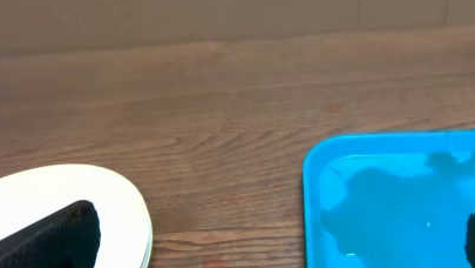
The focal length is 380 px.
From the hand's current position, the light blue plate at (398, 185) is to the right.
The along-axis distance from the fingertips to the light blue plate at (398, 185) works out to 0.183 meters.
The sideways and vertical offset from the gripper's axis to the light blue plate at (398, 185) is 0.097 meters to the right and 0.145 meters down.
